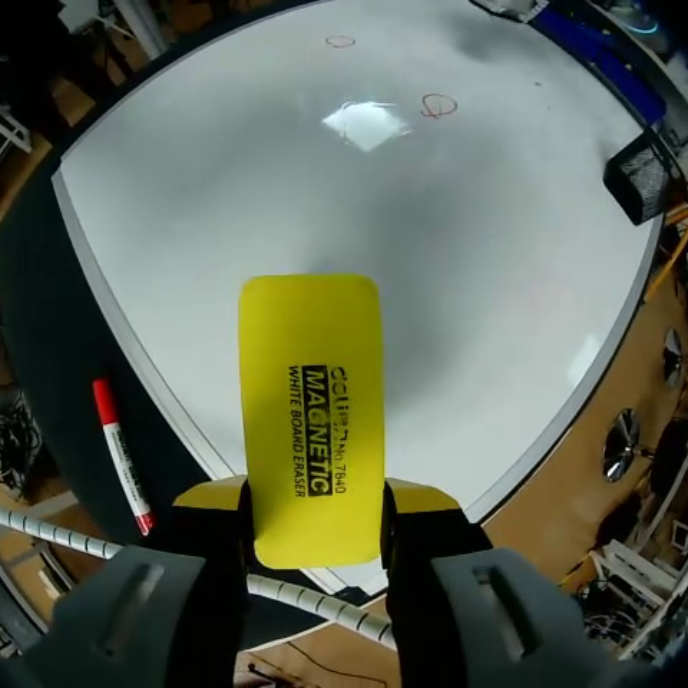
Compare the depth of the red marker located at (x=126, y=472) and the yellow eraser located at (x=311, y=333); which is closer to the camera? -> The yellow eraser.
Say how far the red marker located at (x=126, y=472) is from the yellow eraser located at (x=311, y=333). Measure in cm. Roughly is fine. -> About 21 centimeters.
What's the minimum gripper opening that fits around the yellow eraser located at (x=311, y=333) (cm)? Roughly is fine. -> About 4 centimeters.
